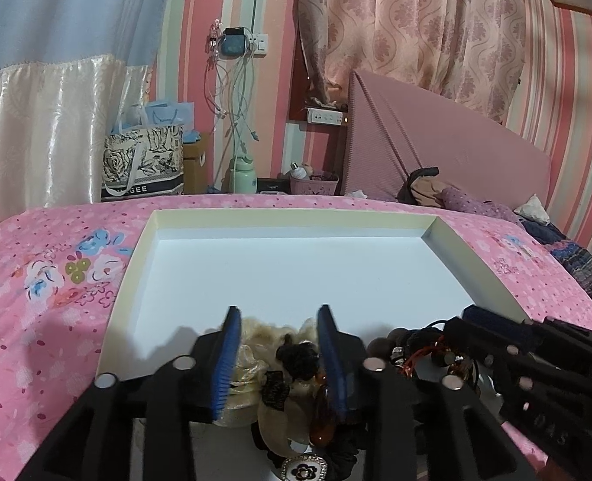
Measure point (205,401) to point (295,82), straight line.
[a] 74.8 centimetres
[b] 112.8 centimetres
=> [b] 112.8 centimetres
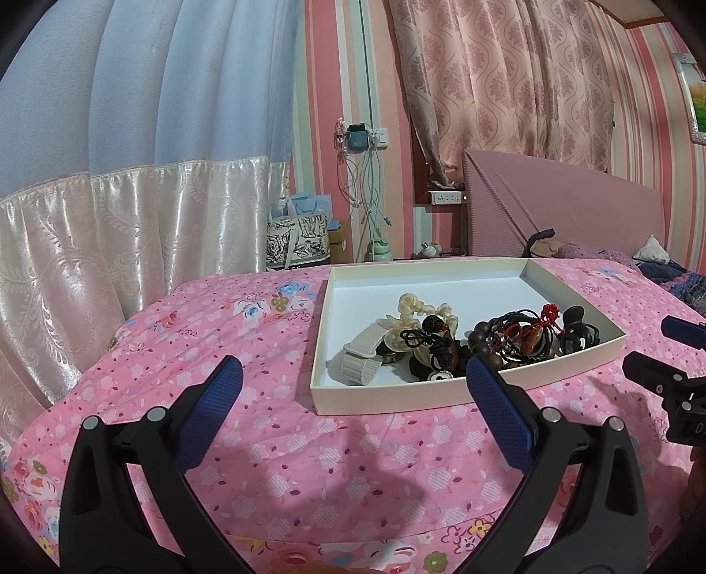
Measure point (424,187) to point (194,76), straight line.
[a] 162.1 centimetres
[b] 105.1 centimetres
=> [b] 105.1 centimetres
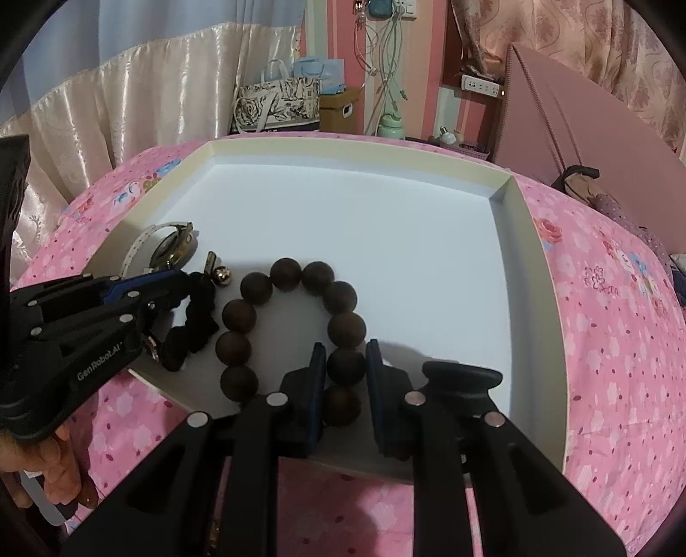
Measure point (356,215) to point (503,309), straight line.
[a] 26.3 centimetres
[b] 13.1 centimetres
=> [b] 13.1 centimetres
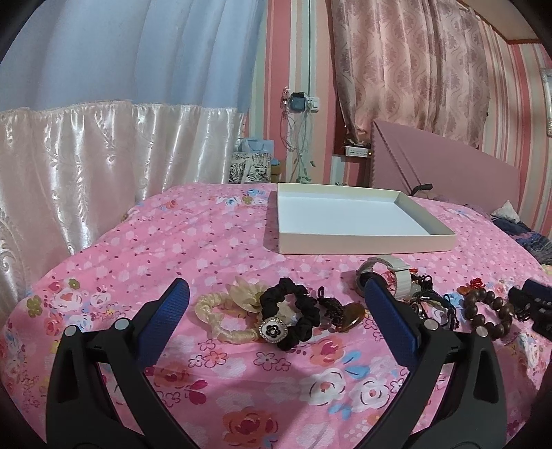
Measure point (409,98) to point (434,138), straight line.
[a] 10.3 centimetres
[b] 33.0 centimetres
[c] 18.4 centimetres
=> [b] 33.0 centimetres
